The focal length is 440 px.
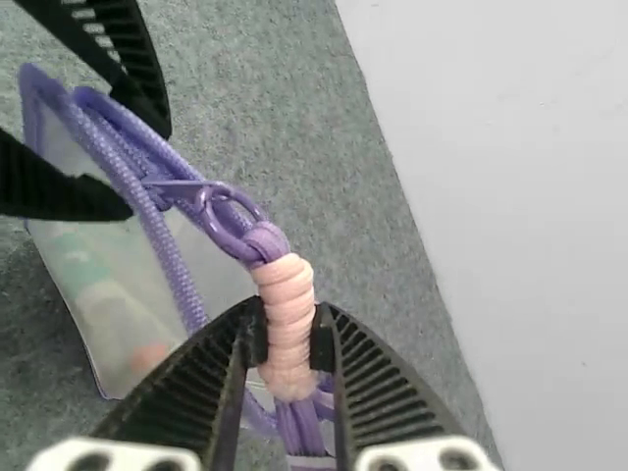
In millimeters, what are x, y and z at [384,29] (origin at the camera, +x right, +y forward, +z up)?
(92, 545, 247)

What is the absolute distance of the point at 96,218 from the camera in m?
0.149

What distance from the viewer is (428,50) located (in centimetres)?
50.9

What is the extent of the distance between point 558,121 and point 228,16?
0.347 metres

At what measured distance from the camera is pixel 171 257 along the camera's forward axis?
0.132 m

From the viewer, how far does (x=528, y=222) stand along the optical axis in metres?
0.473

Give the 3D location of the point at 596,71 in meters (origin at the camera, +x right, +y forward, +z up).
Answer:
(0.261, 0.405, 0.147)

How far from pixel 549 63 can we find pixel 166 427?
472 millimetres

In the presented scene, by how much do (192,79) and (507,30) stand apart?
313 mm

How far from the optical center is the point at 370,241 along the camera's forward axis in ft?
1.616

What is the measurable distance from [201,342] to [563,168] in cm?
44.0

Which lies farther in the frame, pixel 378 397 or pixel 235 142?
pixel 235 142

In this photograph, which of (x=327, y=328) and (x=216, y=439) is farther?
(x=327, y=328)

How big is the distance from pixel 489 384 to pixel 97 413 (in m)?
0.444

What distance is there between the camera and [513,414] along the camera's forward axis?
1.735 feet

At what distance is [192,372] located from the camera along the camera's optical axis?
0.099 meters

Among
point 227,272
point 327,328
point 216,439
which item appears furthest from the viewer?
point 227,272

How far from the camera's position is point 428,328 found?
50.7 centimetres

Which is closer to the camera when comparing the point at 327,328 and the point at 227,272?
the point at 327,328

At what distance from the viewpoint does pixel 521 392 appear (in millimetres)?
516

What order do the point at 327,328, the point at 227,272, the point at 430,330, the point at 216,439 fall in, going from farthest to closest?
the point at 430,330, the point at 227,272, the point at 327,328, the point at 216,439

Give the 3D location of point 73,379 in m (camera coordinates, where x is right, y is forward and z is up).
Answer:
(-0.147, 0.279, -0.092)

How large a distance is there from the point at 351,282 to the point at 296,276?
12.81 inches
